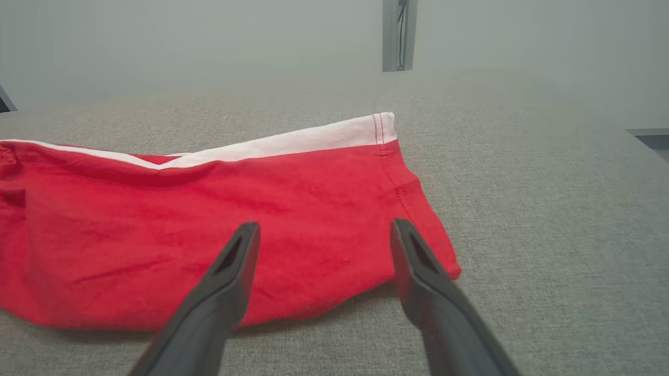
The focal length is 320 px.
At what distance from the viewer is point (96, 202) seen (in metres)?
0.205

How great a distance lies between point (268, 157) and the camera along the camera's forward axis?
0.813 feet

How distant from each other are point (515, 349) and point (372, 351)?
2.71 inches

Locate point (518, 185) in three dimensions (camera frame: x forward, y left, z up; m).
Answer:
(0.237, -0.131, 0.002)

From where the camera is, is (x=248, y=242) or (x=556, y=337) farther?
(x=556, y=337)

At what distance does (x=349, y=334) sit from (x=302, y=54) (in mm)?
680

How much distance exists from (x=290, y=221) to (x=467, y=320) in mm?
145

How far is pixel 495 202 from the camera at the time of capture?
0.738 feet

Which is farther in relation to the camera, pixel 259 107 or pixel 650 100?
pixel 650 100

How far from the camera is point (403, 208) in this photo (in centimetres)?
20.8

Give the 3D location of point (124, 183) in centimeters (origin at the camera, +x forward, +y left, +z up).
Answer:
(22.1, 14.8, 0.3)

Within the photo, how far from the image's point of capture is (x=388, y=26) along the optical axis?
0.701 meters

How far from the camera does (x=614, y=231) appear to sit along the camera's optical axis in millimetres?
201

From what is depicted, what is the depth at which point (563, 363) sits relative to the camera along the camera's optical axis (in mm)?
150

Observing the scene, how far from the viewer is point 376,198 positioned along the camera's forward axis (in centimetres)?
21.6

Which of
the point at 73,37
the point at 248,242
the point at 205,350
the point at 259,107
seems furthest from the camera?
the point at 73,37

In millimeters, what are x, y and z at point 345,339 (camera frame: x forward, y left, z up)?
(164, -5, -78)

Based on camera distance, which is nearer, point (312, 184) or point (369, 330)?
point (369, 330)

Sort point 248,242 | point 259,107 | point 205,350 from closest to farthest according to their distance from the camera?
1. point 205,350
2. point 248,242
3. point 259,107

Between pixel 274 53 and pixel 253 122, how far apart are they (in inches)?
17.96

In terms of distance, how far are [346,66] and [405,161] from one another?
1.775 feet

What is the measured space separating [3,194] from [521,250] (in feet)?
1.022

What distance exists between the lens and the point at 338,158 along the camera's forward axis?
0.246 meters
